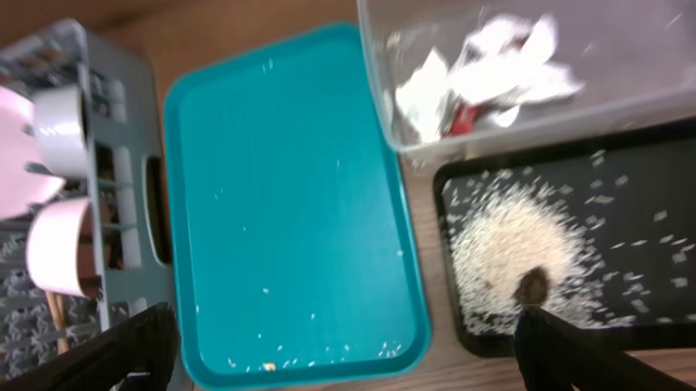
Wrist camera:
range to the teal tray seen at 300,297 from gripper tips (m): 0.335
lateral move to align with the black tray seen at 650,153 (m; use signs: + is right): 0.292
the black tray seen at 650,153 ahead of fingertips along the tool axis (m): 0.252
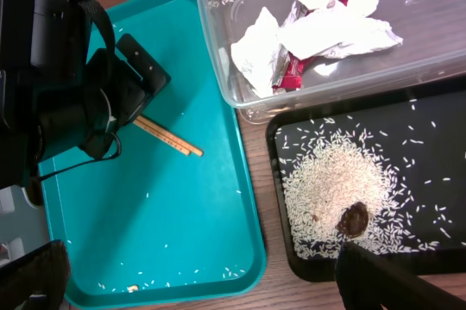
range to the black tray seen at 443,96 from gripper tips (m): 0.349
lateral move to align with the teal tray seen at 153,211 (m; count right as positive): -0.068
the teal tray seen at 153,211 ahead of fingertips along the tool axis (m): 0.246
